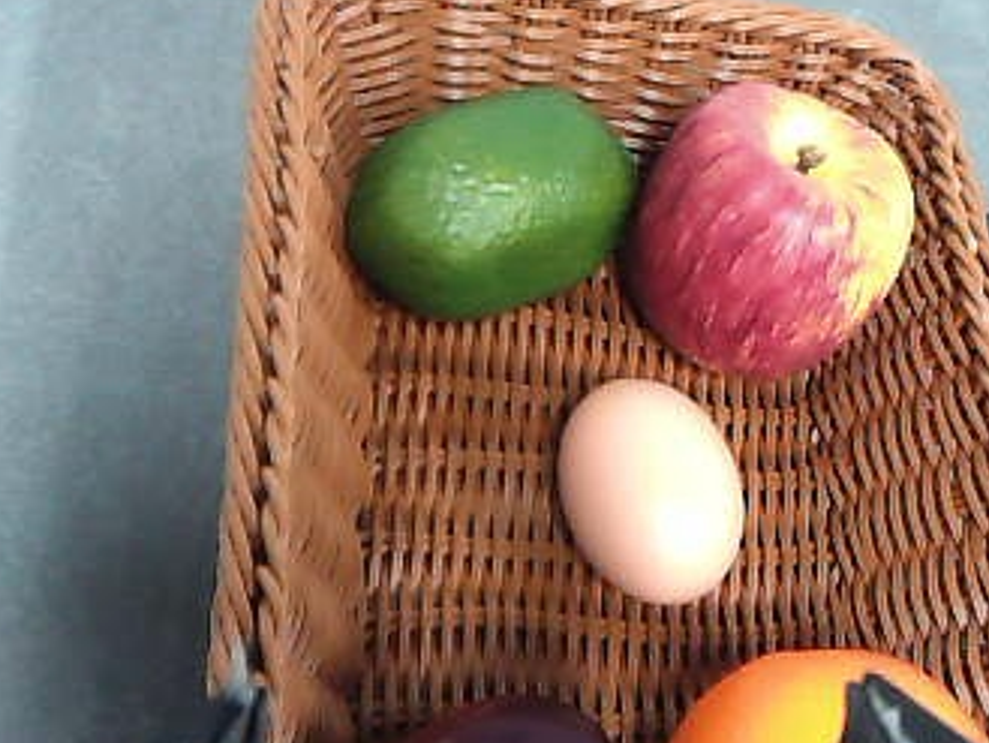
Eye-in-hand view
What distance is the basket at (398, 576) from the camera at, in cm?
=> ~33.2cm
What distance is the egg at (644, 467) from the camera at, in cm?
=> ~32.5cm
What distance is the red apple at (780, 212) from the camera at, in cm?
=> ~33.4cm
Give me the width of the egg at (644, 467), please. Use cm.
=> ~4.4cm
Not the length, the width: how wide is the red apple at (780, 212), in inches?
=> ~2.7in
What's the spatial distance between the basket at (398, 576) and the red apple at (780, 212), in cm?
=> ~12.9cm
